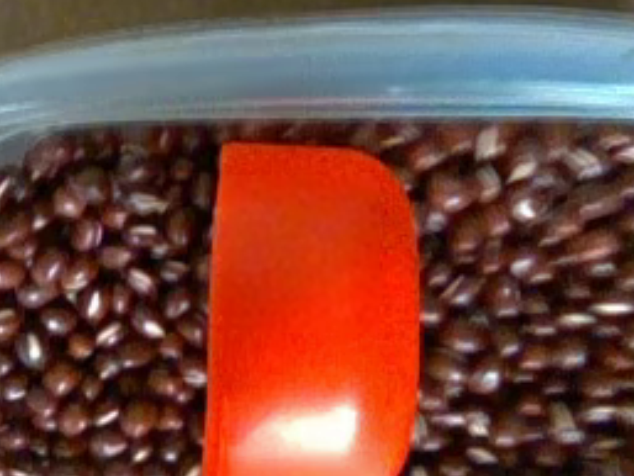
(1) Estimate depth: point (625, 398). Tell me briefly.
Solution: Roughly 0.151 m.
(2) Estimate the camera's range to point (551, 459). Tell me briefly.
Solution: 0.154 m.
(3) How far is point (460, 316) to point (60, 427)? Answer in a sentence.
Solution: It comes to 0.077 m.
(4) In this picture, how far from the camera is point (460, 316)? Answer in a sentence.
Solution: That's 0.149 m.
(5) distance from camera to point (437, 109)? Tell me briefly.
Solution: 0.116 m or so.
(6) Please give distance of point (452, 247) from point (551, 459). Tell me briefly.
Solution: Roughly 0.046 m.
